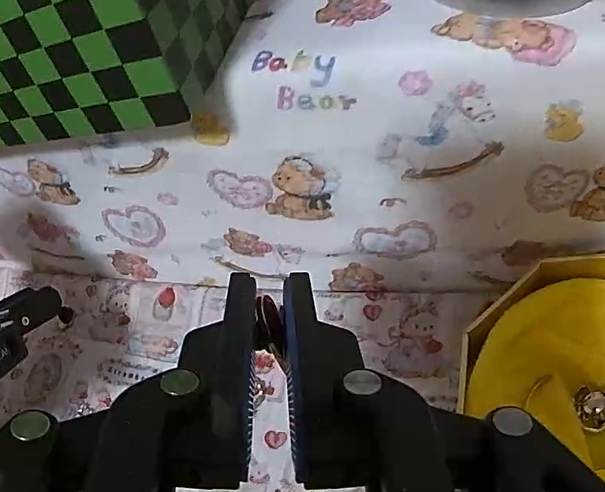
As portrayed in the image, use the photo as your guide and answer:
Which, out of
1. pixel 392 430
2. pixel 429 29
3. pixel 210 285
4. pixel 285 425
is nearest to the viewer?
pixel 392 430

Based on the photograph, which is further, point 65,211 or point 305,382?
point 65,211

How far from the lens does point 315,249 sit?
0.764ft

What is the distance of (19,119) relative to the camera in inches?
6.38

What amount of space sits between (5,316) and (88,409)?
70 mm

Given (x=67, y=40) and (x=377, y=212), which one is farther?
(x=377, y=212)

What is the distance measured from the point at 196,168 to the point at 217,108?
3.6 cm

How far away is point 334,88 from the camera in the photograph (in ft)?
0.52

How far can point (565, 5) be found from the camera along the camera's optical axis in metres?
0.14

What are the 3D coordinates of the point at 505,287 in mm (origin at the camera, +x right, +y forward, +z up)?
(104, 234, -24)

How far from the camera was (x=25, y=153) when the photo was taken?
0.694 feet

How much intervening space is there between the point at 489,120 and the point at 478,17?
1.49 inches

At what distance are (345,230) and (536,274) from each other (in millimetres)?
91

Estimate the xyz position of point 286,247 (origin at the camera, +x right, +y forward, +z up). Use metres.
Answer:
(-0.008, 0.236, -0.001)

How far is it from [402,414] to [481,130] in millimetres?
122

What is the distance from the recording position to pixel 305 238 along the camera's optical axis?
0.23m

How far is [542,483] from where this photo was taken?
0.06m

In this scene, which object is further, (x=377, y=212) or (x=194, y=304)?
(x=194, y=304)

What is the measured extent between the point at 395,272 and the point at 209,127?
11.5 cm

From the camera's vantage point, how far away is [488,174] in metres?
0.18

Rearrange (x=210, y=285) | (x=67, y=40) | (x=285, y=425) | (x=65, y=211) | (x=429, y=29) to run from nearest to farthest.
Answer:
(x=67, y=40)
(x=429, y=29)
(x=285, y=425)
(x=65, y=211)
(x=210, y=285)

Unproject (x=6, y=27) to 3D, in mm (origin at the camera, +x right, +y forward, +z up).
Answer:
(-98, 126, 68)

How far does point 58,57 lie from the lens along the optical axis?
135 mm
